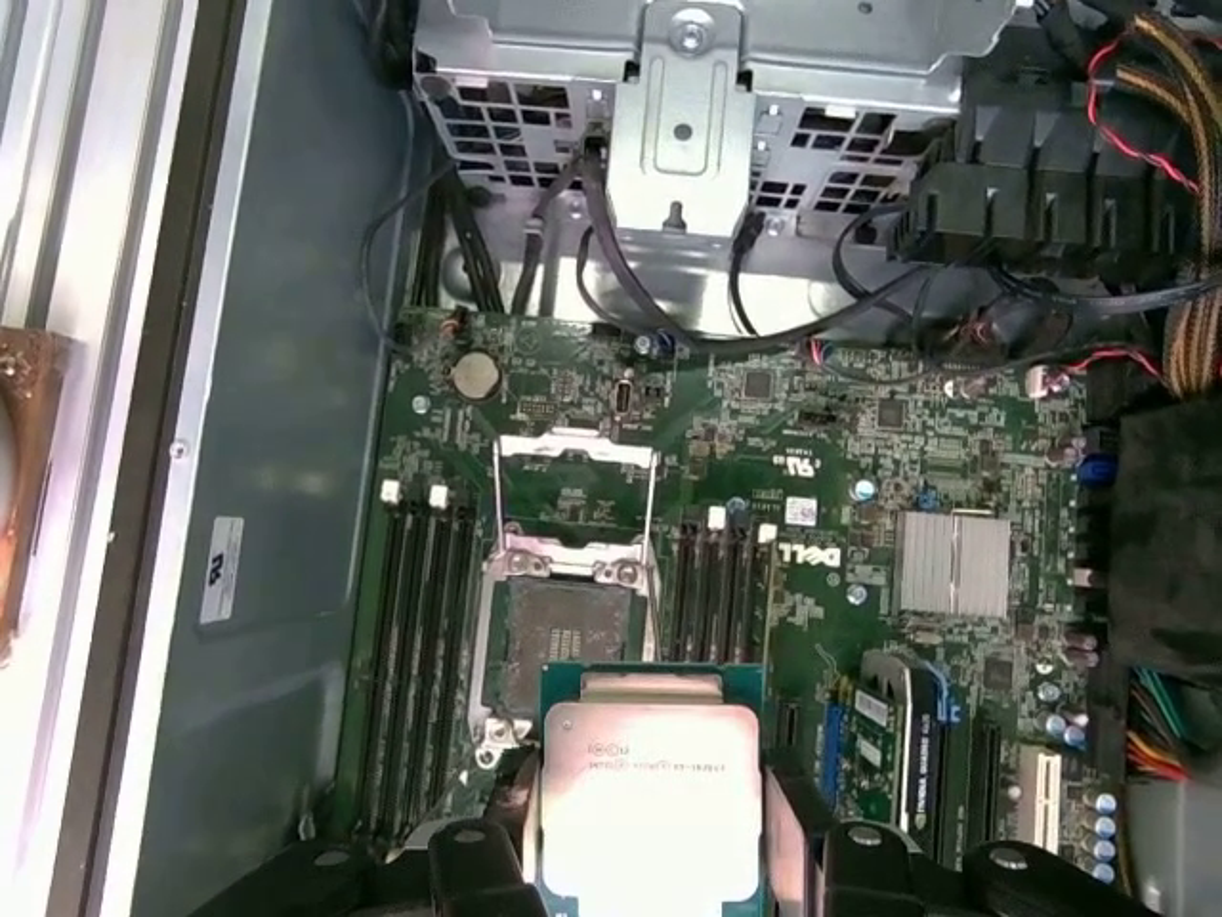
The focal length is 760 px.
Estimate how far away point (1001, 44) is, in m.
0.26
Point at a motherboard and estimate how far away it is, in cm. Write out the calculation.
Location: (592, 497)
Edges: (362, 576), (1074, 608)
Apparent size = sqrt((1074 - 362)^2 + (608 - 576)^2) = 713 px
Actual size ≈ 30.2 cm
Depth = focal length * actual size / apparent size = 760 * 30.2 / 713 = 32.2 cm
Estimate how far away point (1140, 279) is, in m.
0.28
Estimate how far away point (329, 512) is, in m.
0.29
